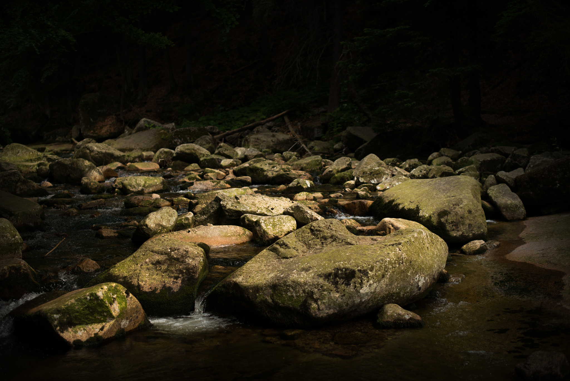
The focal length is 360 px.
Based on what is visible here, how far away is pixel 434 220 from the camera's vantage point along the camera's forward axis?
17.6 ft

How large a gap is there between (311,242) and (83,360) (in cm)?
252

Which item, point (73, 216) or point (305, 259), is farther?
point (73, 216)

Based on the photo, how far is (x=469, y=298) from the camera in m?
3.63

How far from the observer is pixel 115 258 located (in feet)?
16.3

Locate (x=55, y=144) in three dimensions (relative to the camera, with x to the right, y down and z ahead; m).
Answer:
(-13.66, -2.75, 21.34)

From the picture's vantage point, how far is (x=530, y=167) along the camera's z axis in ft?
26.4

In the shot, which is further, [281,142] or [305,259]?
[281,142]

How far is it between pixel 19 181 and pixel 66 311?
7.66 meters

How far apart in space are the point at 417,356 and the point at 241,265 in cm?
260

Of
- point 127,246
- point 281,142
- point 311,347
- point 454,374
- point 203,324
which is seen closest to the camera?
point 454,374

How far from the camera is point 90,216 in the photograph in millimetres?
7059

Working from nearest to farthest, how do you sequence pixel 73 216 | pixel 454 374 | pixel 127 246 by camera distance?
pixel 454 374, pixel 127 246, pixel 73 216

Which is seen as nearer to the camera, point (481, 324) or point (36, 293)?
point (481, 324)

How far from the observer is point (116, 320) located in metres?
3.16

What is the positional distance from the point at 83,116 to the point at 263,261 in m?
20.8

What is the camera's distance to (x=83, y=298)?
10.2 ft

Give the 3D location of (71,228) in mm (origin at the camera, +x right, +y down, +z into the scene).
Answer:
(-3805, 678, 6371)

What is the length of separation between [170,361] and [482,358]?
232 cm

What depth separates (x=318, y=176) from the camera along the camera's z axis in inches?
453

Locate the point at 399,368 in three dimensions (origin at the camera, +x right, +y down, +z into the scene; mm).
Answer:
(807, 1258, 2529)

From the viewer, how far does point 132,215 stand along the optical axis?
7211 millimetres

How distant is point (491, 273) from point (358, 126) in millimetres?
11417
